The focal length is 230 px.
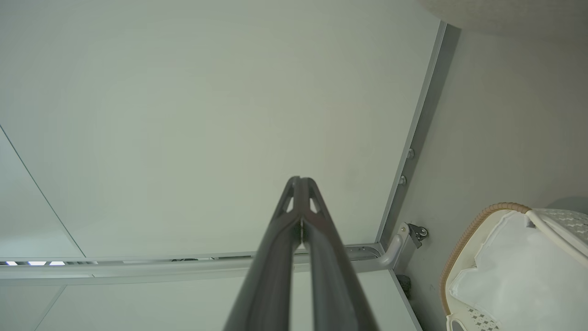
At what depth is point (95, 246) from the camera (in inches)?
31.14

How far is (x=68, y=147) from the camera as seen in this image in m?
0.599

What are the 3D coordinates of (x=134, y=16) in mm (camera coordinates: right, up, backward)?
(-354, 331, -482)

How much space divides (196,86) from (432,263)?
877 mm

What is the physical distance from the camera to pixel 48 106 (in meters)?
0.541

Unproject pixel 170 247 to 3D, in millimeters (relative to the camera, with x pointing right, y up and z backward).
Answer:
(-463, -309, -836)

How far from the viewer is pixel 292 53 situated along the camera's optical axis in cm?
56.1

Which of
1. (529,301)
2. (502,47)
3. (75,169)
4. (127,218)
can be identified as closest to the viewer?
(529,301)

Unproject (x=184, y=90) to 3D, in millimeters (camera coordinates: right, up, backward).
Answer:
(-280, 192, -574)

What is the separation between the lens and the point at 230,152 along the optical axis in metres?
0.677

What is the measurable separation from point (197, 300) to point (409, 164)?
848 millimetres

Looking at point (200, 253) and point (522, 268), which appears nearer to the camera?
point (522, 268)

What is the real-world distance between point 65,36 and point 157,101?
0.754ft

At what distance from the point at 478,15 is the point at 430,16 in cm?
40.2

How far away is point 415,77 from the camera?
609 mm

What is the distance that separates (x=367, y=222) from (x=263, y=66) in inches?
26.76

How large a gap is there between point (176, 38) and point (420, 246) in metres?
0.891

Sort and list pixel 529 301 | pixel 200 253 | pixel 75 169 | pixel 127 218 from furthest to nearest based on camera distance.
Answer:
pixel 200 253 → pixel 127 218 → pixel 75 169 → pixel 529 301

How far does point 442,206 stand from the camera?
0.663 metres

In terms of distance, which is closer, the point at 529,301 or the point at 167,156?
the point at 529,301

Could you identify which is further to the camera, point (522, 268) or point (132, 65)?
point (132, 65)

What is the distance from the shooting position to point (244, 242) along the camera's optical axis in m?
0.859

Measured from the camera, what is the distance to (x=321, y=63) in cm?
57.8
